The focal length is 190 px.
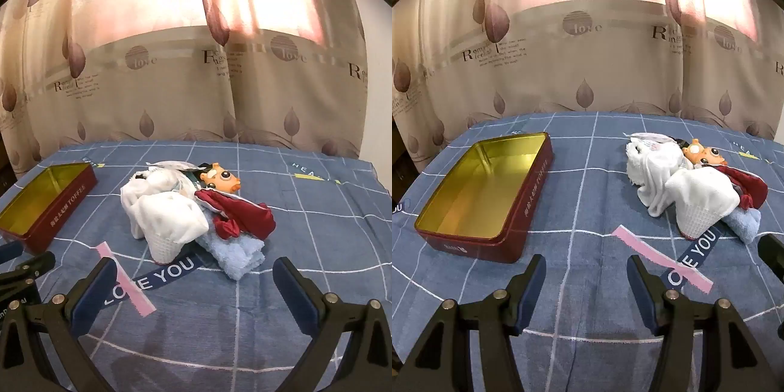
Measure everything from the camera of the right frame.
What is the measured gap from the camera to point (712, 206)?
6.69 inches

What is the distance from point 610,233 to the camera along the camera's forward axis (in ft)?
0.70

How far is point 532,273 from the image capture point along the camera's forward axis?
8.8cm

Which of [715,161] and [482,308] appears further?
[715,161]

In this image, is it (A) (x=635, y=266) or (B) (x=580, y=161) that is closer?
(A) (x=635, y=266)

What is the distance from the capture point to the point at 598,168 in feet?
1.01

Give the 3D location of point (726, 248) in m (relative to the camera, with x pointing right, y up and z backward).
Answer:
(0.182, -0.065, -0.185)

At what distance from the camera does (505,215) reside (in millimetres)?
247

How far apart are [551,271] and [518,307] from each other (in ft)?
0.40

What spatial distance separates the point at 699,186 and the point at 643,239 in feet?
0.29

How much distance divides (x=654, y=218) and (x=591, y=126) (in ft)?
0.97

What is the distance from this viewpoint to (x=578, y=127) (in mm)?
429

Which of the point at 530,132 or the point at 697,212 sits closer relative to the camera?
the point at 697,212

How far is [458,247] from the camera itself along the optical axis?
17.8 cm

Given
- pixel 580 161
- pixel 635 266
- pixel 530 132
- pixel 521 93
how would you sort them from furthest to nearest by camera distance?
pixel 521 93 → pixel 530 132 → pixel 580 161 → pixel 635 266

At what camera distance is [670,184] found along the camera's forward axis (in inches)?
7.50

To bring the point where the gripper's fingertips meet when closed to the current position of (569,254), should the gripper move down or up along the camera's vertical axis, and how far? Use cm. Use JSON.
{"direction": "down", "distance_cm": 2.1}

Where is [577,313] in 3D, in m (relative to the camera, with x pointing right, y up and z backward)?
(-0.009, -0.106, -0.145)

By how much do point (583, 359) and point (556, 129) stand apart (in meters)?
0.44

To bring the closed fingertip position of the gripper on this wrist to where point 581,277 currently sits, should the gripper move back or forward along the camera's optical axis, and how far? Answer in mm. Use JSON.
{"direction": "forward", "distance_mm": 45}

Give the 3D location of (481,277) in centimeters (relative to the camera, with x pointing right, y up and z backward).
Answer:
(-12.6, -9.3, -17.7)

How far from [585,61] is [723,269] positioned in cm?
53.1

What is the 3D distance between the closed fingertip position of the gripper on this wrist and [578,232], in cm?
8.8

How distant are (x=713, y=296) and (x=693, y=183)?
12.4 centimetres

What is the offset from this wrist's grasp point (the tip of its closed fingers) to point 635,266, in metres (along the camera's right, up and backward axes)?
(0.029, 0.003, 0.029)

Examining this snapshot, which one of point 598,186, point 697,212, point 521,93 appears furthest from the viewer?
point 521,93

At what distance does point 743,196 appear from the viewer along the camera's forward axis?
0.17m
